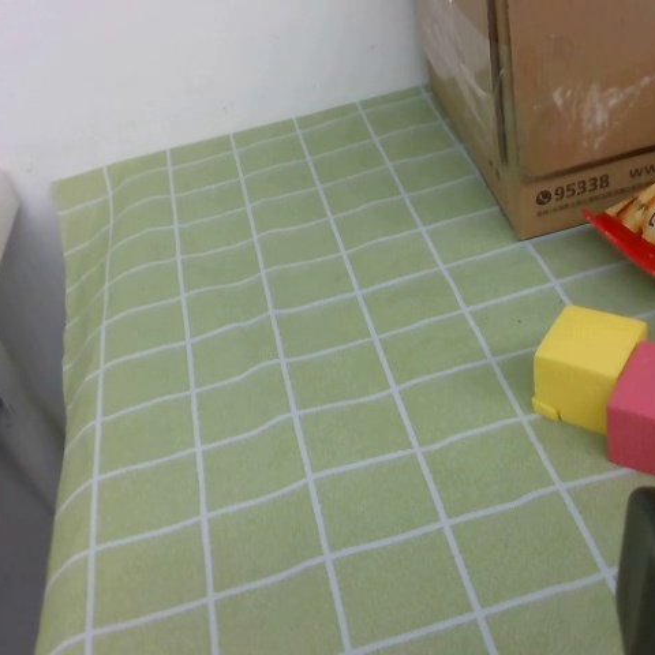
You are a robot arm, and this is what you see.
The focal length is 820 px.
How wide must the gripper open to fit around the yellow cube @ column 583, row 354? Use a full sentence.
The width across the yellow cube @ column 583, row 354 works out to 1.4 in.
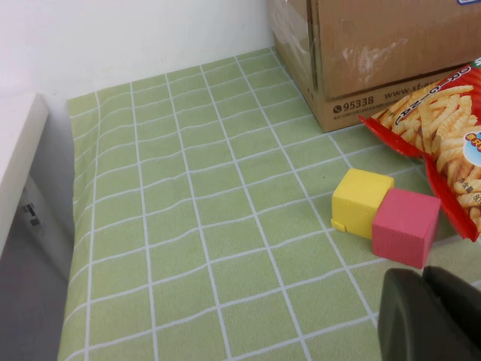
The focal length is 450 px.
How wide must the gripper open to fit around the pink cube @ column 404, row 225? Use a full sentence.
The width across the pink cube @ column 404, row 225 works out to 1.7 in.
